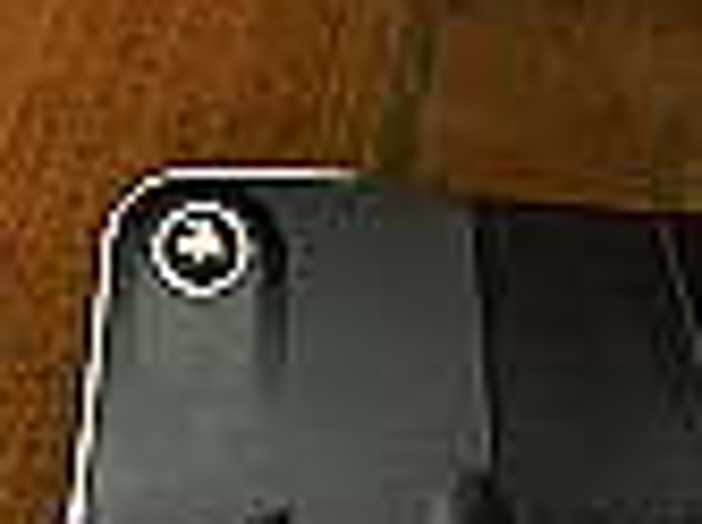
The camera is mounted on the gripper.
How far from the point at x=393, y=105 is the point at x=325, y=469? Use cm. No need to be exact. Don't use digits. Fifty centimetres.
Estimate depth: the point at x=537, y=485. Use cm. No need to be exact. Don't use digits. Forty-six centimetres.
I need to know: is the point at x=604, y=21 nearer the camera than the point at x=21, y=469 is? Write 1 for yes and 0 for no. 0
How far into the scene is the point at x=88, y=435, counting from the camera? Use cm. No need to be exact. Don't use digits. Forty centimetres.
Give the depth of the point at x=325, y=469 relative to the camera. Use cm. No need to be exact. Don't use digits. Forty-two centimetres.
